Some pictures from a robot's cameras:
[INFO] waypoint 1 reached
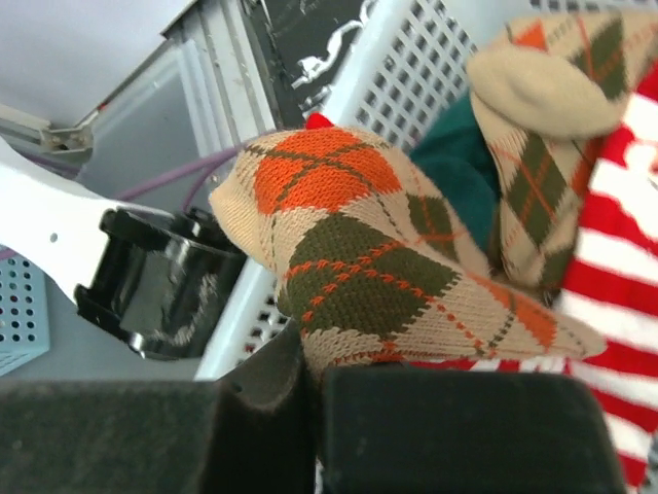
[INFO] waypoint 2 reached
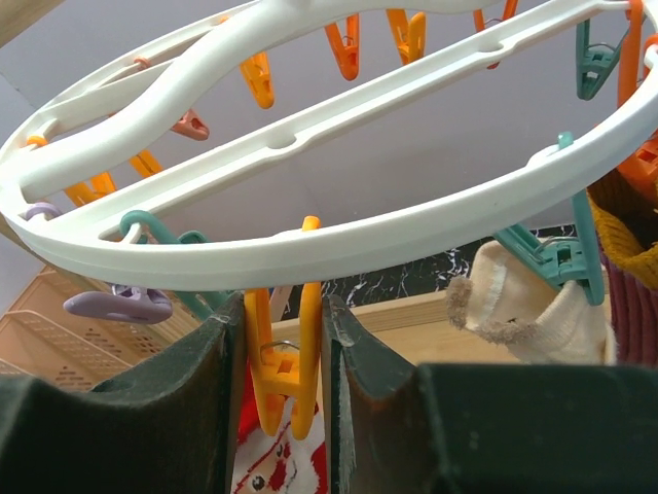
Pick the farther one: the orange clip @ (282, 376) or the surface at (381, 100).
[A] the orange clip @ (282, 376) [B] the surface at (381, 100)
B
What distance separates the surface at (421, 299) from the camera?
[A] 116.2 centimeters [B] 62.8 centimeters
B
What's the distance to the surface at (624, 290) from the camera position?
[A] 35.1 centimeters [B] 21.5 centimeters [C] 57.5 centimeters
B
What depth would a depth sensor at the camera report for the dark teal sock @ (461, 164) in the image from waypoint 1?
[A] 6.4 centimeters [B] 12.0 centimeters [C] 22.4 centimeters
C
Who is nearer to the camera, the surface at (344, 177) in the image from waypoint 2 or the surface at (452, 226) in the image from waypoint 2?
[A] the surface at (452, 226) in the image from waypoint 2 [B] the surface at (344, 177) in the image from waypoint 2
A
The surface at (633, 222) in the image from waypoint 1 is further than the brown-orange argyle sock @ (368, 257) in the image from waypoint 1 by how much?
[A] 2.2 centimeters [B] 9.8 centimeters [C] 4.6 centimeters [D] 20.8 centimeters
B
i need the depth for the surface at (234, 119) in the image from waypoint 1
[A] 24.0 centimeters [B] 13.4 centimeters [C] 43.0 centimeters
C
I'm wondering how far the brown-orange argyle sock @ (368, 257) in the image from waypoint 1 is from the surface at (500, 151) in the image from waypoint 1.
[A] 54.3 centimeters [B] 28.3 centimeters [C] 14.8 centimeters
C
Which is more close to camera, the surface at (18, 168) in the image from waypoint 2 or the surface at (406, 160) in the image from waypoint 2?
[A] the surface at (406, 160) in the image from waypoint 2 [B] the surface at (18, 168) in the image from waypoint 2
B
